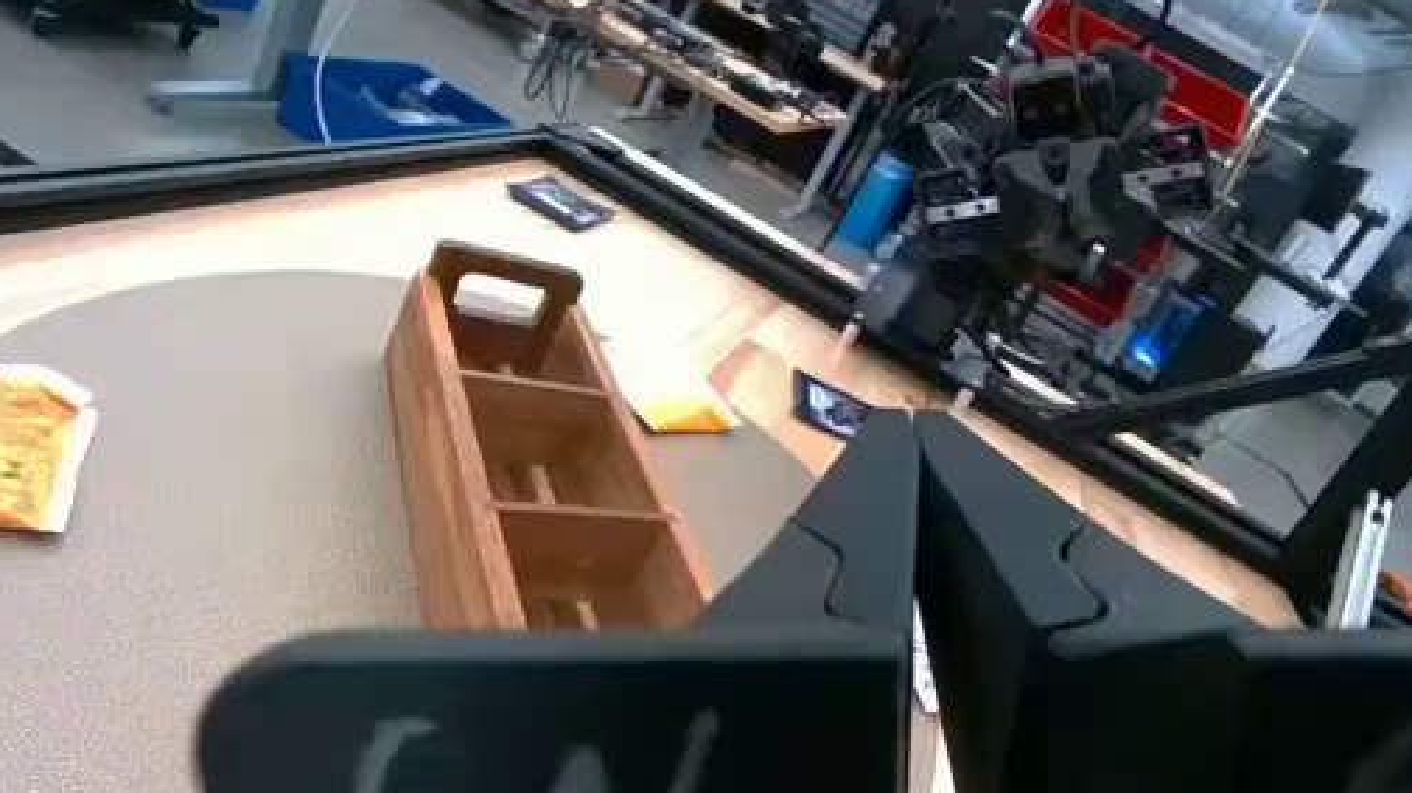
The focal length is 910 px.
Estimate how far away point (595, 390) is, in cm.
37.2
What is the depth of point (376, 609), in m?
0.294
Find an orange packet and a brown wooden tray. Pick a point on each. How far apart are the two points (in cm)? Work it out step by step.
Orange packet: at (12, 416), depth ≈ 28.3 cm
Brown wooden tray: at (553, 545), depth ≈ 29.8 cm
Offset in the image plane ≈ 17.2 cm
Depth offset = 29.8 - 28.3 = 1.5 cm
Straight-line distance = √(offset in the image plane² + depth offset²) = √(17.2² + 1.5²) = 17.3 cm
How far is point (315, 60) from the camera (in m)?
2.542
